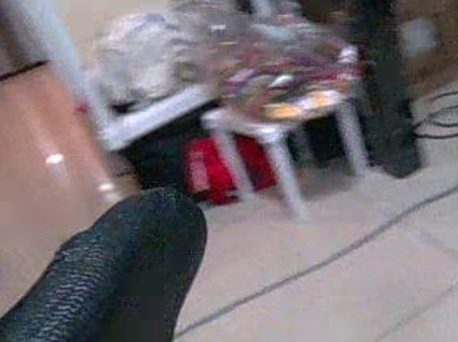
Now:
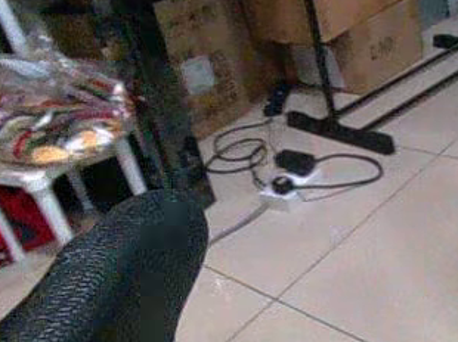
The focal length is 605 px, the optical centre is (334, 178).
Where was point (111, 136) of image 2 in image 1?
[339, 97]
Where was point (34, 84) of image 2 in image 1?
[279, 47]
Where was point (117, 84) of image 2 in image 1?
[347, 48]
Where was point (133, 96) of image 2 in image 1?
[362, 60]
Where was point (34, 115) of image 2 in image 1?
[274, 74]
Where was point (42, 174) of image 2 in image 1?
[275, 128]
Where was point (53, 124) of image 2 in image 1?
[289, 83]
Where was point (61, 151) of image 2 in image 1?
[293, 108]
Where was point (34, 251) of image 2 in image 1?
[261, 192]
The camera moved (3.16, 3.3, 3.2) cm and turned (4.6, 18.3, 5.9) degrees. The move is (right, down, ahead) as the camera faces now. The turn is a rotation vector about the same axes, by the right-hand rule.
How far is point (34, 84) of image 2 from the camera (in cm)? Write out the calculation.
In image 1: (279, 47)
Lens distortion: small
With the camera's turn undone = (279, 47) rotated by (-4.6, -18.3, -5.9) degrees = (61, 105)
Shift in x = 61 − 34 = 27 px
Pixels from centre = 61 − 334 = -273 px
Depth = (focal length × move right − pixels from centre × move ahead) ÷ shift = (605 × 3.16 − (-273) × 3.2) ÷ 27 = (1911.8 − (-873.6)) ÷ 27 = 2785.4 ÷ 27 = 103.2 cm
